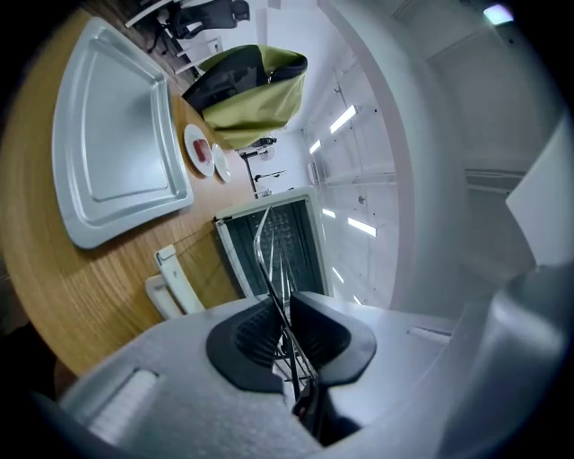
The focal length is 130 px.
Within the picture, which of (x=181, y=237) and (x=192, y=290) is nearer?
(x=192, y=290)

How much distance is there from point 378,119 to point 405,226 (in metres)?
2.456

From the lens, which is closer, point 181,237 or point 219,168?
point 181,237

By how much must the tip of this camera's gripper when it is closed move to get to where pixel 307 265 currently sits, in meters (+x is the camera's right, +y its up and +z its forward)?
(0.058, -0.062, 0.293)

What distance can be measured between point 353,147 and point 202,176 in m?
4.025

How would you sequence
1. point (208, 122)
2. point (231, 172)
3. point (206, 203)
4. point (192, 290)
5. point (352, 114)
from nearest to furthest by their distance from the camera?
point (192, 290) → point (206, 203) → point (208, 122) → point (231, 172) → point (352, 114)

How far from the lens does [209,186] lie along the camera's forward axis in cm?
35.7

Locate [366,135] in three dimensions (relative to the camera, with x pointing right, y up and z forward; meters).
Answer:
(1.885, 2.161, 2.523)

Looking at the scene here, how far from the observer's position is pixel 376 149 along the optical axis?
244.3cm

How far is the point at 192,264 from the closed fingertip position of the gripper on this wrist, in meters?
0.208

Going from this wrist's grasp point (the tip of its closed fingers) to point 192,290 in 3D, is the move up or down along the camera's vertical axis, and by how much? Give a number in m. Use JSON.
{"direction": "down", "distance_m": 0.024}

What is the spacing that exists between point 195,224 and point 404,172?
1.565 meters

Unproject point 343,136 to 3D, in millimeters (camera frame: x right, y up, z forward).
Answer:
(1666, 2617, 3260)

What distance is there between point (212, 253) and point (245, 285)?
13.7 cm

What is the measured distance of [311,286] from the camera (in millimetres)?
420

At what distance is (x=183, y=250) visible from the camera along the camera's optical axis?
0.665 ft

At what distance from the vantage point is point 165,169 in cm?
18.5

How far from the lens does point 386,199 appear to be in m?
2.732

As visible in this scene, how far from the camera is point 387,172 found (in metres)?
2.420

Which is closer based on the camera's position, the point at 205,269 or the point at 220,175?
the point at 205,269

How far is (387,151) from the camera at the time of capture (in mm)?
2178

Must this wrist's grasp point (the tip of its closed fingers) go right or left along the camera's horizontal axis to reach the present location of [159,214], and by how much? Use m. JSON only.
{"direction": "left", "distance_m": 0.181}

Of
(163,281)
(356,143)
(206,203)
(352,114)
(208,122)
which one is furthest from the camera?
(356,143)

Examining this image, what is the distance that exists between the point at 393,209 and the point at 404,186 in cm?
206.7

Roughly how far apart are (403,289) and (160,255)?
2.150 m

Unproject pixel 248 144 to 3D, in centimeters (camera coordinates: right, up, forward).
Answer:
(-20.5, 47.1, 67.9)

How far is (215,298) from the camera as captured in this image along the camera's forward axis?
0.254m
